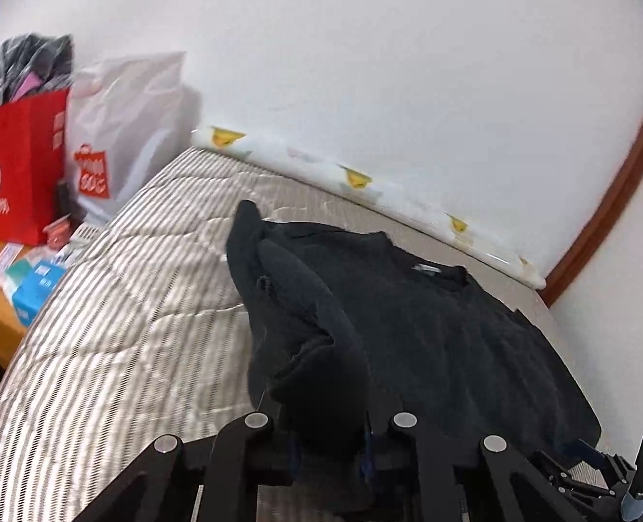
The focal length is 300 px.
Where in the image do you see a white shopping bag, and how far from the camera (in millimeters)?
(126, 132), 363 millimeters

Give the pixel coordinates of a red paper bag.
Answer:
(15, 166)

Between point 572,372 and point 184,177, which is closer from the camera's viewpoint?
point 184,177

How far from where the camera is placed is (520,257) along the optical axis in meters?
0.65

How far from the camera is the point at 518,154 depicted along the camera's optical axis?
0.50 meters

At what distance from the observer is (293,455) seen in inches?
2.58

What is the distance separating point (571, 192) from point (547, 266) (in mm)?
234

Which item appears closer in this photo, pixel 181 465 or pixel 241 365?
pixel 181 465

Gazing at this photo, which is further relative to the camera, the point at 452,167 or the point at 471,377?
the point at 452,167

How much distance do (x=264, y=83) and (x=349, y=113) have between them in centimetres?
16.0

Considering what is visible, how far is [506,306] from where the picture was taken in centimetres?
49.3

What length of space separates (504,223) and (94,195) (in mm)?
840

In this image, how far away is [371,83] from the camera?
447mm

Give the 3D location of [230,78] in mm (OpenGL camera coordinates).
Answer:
(-158, 323, -435)

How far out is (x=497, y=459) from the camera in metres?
0.05

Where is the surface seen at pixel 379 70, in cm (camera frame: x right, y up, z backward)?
(9.7, 33.2, -43.2)

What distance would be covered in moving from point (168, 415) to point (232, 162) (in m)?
0.41

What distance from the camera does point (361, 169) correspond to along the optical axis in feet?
1.77

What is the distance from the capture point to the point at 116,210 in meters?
0.42
